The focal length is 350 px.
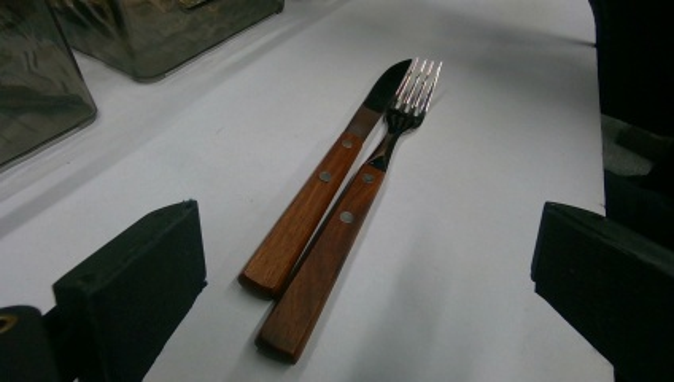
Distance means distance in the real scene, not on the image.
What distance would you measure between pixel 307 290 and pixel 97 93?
0.167 m

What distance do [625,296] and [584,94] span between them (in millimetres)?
280

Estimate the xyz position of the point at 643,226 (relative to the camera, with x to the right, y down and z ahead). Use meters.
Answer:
(0.271, 0.032, 0.304)

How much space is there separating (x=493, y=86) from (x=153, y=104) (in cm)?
23.6

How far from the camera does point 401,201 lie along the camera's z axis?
0.573 feet

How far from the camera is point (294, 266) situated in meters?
0.136

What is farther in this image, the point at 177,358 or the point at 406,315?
the point at 406,315

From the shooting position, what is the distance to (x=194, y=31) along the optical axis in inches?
8.40

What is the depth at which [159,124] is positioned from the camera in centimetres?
18.3

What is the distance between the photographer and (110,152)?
0.167 m

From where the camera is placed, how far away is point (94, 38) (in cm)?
19.6

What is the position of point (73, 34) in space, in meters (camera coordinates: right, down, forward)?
(-0.156, -0.093, 0.203)

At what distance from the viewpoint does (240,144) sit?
0.183 metres

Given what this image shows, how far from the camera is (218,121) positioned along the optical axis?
0.192 m

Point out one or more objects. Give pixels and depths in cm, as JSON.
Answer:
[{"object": "wood-handled knife", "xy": [318, 191], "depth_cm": 15.8}]

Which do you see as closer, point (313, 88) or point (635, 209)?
point (313, 88)

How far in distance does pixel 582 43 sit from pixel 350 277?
366mm

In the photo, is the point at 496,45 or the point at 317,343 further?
the point at 496,45
